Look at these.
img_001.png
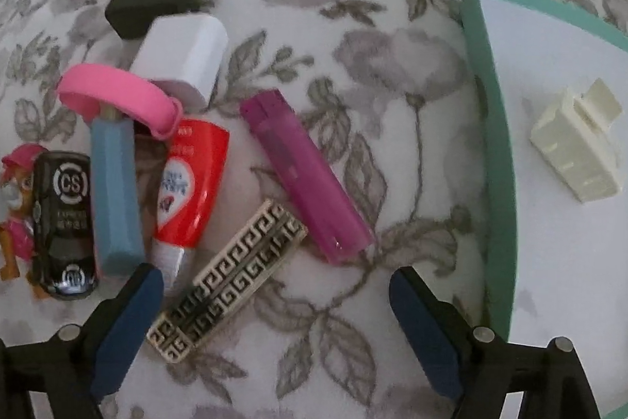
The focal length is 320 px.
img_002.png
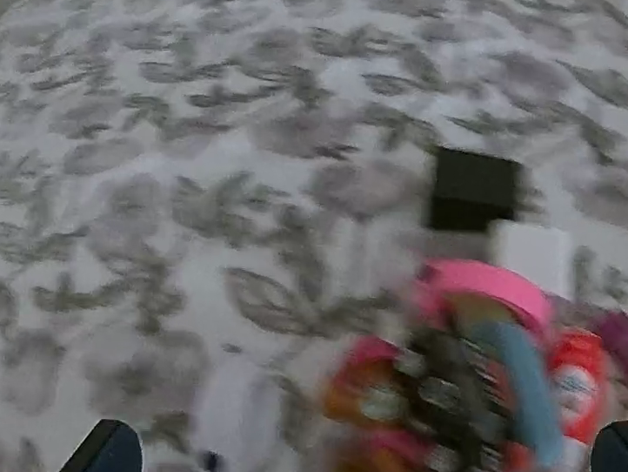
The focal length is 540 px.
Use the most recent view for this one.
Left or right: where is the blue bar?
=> right
